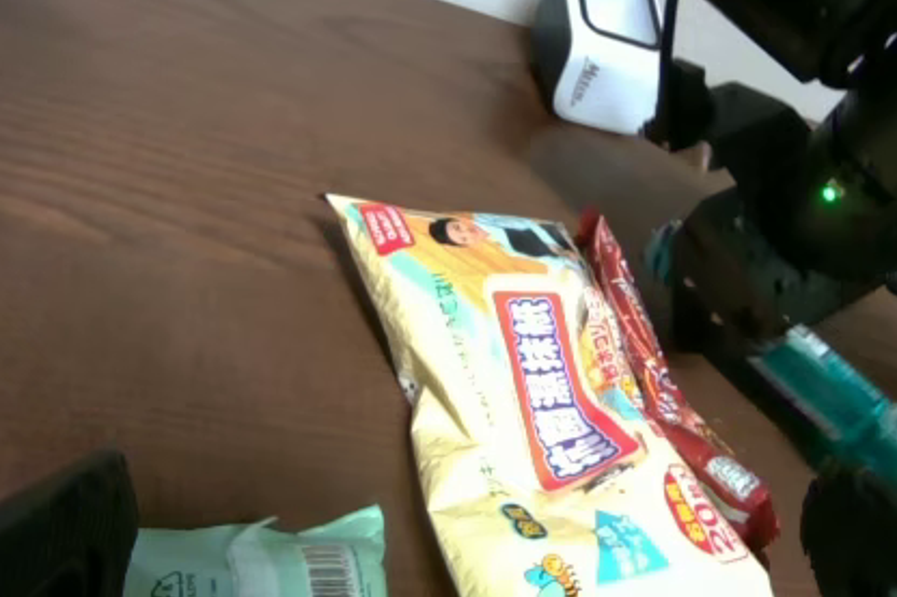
### What planar move lines the claw up with the barcode at (335,589), no forward motion (cm)? A rough figure will do. Count left and up as positive.
4, -11

### End effector frame, image vertical: up or down toward the pale green packet at (242,578)?
down

### need to line the fingers up with the red packet at (732,483), which way, left or right?
right

### Operator check: the pale green packet at (242,578) left or right of TCP?
left

